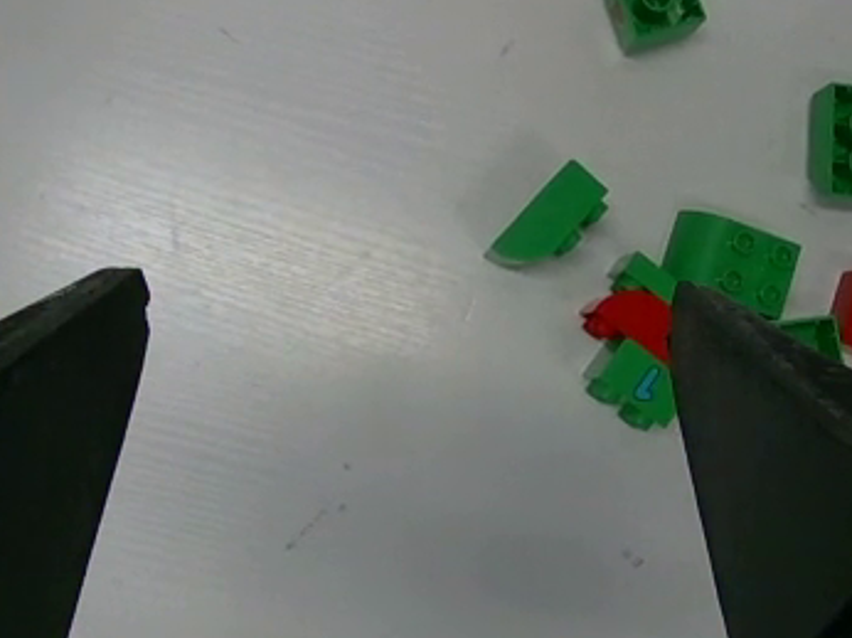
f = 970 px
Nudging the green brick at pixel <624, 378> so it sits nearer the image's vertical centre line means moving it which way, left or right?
left
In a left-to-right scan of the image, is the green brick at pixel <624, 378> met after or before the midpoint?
after
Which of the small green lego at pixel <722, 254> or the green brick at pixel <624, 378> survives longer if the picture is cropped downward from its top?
the green brick
